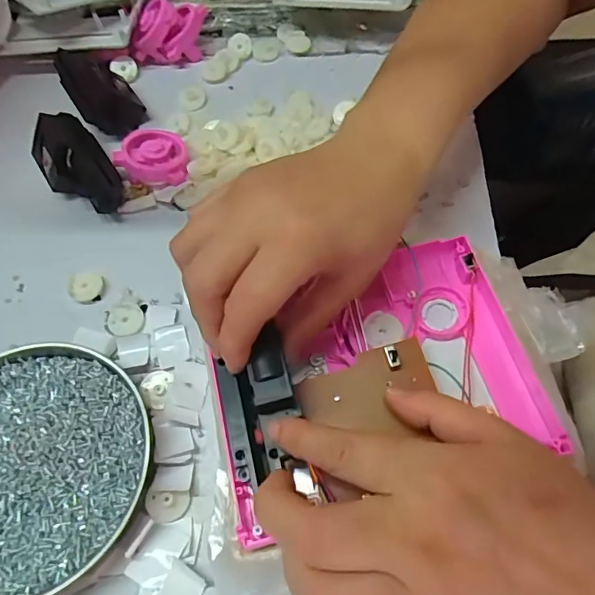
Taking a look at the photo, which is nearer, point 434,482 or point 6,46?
point 434,482

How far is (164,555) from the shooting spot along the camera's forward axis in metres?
0.255

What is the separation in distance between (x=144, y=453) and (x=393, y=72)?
0.250 m

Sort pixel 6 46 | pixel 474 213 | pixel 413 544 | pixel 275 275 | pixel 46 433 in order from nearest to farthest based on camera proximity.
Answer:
pixel 413 544, pixel 275 275, pixel 46 433, pixel 474 213, pixel 6 46

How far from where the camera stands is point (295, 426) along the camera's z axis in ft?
0.717

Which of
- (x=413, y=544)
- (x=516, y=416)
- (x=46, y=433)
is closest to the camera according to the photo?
(x=413, y=544)

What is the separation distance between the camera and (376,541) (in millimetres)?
168

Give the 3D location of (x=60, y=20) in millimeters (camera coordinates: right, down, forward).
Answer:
(-211, -248, 446)

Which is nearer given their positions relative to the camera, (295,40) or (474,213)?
(474,213)

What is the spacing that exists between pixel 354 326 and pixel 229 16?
35.8 cm

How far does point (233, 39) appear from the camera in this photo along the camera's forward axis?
0.449 m

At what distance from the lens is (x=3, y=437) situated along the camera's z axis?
0.900 feet

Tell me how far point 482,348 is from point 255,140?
23.3 centimetres

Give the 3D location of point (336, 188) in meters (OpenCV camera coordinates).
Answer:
(0.017, -0.048, 0.214)

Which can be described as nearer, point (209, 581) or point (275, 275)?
point (275, 275)

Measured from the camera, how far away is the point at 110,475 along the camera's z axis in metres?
0.268

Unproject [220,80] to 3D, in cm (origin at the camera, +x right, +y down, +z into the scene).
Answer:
(-6.9, -19.5, 44.0)

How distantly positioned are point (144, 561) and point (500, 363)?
21.7 centimetres

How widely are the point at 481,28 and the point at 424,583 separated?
0.270m

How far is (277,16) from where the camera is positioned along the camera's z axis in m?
0.469

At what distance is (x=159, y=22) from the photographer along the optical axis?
16.84 inches

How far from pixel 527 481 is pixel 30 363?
278mm

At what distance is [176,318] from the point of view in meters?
0.323
